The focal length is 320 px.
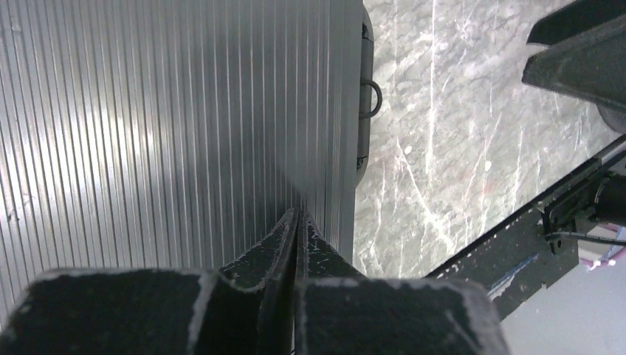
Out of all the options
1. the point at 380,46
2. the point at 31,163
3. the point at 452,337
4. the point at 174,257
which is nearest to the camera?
the point at 452,337

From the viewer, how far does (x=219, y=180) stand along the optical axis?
0.136 meters

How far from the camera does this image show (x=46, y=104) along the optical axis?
11.0 centimetres

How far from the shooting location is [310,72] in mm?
143

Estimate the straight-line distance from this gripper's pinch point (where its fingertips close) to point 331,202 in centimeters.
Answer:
2.0

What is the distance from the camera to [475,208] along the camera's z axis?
0.339 m

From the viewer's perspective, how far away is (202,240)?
0.455 ft

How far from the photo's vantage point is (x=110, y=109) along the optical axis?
0.117 metres

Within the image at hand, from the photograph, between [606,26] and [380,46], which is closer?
[606,26]

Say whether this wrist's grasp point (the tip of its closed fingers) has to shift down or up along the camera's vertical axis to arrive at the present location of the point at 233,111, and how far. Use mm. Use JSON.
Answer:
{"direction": "up", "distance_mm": 46}

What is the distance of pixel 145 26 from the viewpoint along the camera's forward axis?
0.116 meters

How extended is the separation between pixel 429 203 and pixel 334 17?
22.3cm

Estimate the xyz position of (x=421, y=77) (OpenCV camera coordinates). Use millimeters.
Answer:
(97, -91, 283)

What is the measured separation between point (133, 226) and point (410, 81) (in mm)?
243

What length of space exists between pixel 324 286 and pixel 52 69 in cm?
12.9

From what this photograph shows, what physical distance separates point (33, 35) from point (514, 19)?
374 millimetres

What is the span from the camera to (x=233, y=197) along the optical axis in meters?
0.140

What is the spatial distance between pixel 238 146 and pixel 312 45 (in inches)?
2.18

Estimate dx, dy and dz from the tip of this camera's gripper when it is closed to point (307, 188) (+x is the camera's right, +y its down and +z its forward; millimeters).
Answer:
(4, -13, 3)

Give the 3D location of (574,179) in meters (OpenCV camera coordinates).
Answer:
(0.328, 0.000, 0.393)

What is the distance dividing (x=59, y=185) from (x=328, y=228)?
114mm

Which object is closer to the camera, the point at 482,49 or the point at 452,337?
the point at 452,337

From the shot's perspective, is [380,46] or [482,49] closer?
[380,46]

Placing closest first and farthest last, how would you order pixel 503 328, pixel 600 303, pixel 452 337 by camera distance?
1. pixel 452 337
2. pixel 503 328
3. pixel 600 303

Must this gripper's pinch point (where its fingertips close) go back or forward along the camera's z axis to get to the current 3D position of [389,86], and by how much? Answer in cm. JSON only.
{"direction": "forward", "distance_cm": 12.4}

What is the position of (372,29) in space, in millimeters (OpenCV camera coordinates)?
(46, -114, 241)

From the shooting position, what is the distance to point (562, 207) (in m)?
0.381
